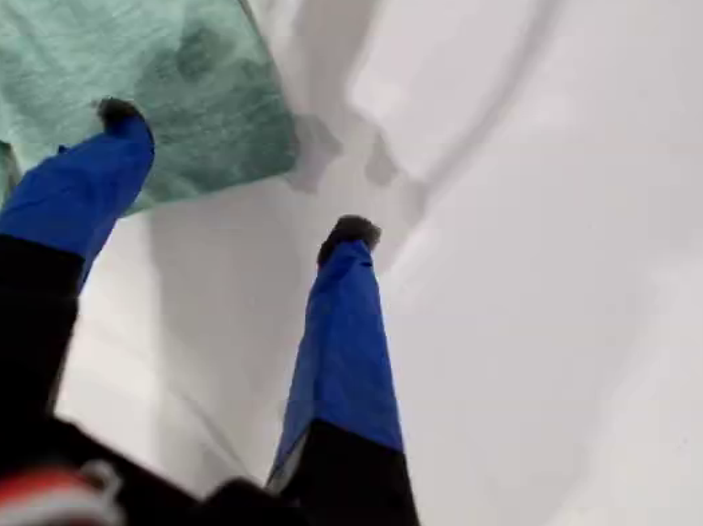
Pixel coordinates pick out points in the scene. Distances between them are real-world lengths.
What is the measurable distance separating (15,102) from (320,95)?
0.102 meters

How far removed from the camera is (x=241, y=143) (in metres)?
0.216

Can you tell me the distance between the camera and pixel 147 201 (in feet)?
0.755

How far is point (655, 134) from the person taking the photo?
197mm

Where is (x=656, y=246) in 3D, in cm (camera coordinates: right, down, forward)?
(9.5, -0.5, 21.1)

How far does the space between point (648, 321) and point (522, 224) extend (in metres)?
0.054

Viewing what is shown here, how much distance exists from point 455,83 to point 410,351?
9.8 cm

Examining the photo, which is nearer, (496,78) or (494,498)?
(496,78)

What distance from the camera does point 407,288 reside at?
0.233m

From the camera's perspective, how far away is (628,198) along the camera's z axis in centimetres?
20.6

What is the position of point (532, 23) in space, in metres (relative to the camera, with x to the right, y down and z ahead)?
(0.051, -0.067, 0.189)

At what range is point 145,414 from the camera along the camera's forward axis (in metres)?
0.284

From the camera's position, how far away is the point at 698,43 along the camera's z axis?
0.184 m

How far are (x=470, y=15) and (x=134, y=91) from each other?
108 millimetres

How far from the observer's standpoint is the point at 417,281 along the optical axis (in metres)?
0.231

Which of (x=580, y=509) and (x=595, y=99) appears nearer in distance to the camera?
(x=595, y=99)

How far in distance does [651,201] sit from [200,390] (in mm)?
183

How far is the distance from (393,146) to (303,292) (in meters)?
0.066

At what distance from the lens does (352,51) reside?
0.201m

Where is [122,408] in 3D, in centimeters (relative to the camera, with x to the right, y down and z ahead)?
(-10.1, 6.4, 28.5)
